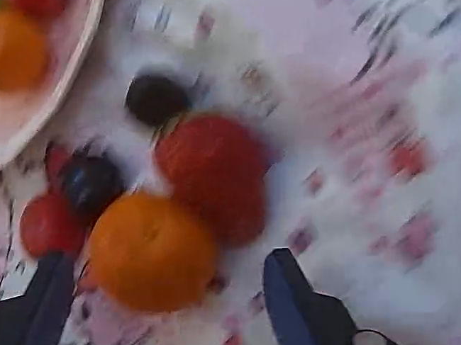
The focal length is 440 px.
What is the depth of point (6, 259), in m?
0.222
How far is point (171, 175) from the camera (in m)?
0.139
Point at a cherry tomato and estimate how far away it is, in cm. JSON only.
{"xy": [50, 226], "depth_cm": 17.4}
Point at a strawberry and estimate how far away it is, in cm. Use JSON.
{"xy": [213, 167], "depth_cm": 13.2}
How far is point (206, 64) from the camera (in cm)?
15.5
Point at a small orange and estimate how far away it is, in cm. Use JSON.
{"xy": [152, 252], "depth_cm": 13.2}
